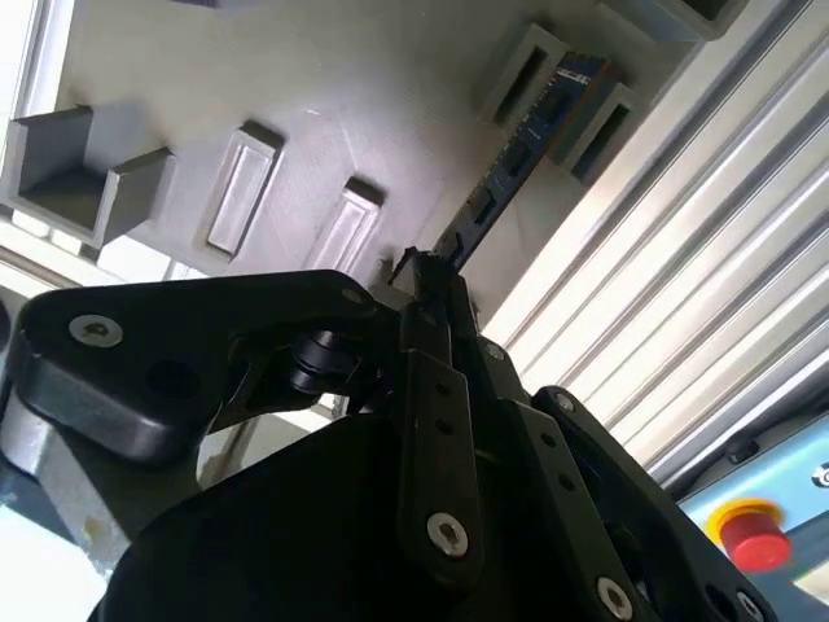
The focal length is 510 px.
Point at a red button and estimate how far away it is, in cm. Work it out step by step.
Position in the image: (755, 543)
Opposite edges: (742, 514), (769, 569)
Size in the image = sqrt((769 - 742)^2 + (569 - 514)^2) = 61 px
Real size ≈ 2.9 cm
Distance = focal length * real size / size in the image = 510 * 2.9 / 61 = 24.2 cm
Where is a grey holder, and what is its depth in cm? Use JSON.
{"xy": [93, 206], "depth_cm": 20.3}
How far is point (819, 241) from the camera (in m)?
0.229
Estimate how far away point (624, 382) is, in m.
0.271
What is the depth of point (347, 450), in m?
0.079
